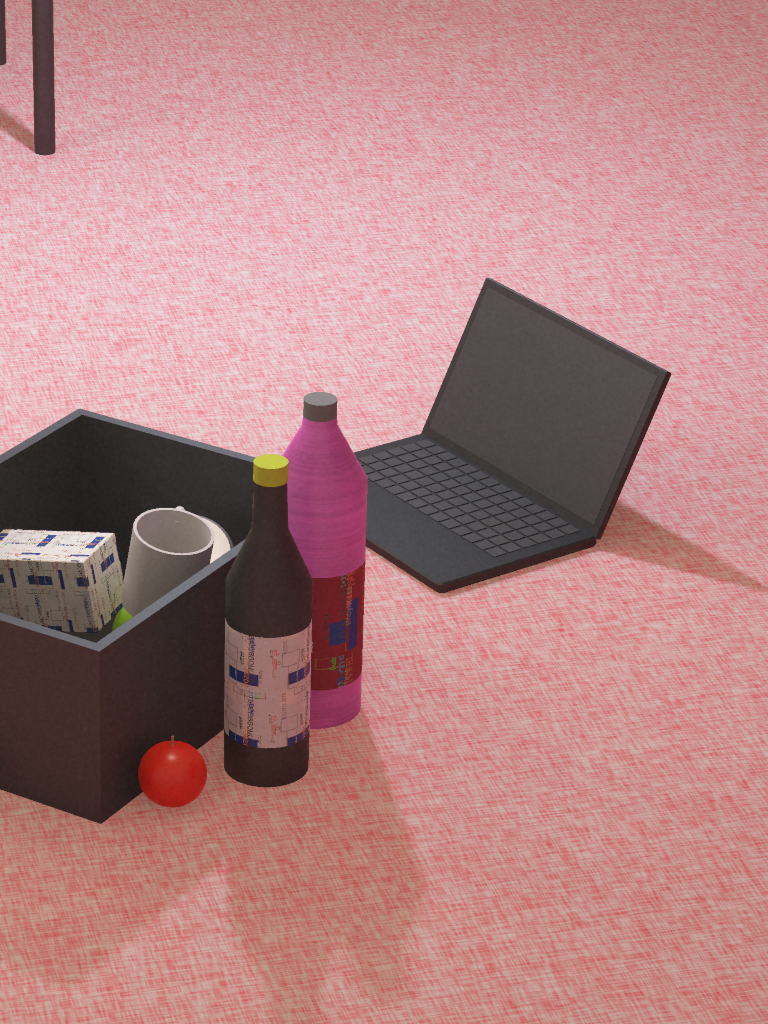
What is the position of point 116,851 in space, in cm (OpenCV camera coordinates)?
(-22.9, 29.0, 281.2)

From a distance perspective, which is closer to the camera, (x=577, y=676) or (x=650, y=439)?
(x=577, y=676)

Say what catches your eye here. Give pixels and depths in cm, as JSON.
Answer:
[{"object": "bottle", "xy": [330, 555], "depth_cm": 293.5}, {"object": "mug", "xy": [164, 555], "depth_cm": 296.9}]

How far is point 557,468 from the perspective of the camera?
3414mm

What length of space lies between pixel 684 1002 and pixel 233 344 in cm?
137.6

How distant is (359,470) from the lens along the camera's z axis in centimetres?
293.7

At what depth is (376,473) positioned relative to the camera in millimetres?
3475

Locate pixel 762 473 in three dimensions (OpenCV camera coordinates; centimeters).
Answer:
(40.6, -4.1, 353.4)

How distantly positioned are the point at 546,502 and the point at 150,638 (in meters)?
0.691

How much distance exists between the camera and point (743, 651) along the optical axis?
3.170 m

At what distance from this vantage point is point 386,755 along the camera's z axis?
9.750ft

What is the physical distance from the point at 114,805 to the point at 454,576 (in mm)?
541

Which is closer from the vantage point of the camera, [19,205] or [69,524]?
[69,524]

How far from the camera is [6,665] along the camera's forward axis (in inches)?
111.76

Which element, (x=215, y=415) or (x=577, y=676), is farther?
(x=215, y=415)

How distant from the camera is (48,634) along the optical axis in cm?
280.2

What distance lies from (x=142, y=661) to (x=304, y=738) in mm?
172

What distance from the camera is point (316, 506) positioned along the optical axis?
9.554 feet
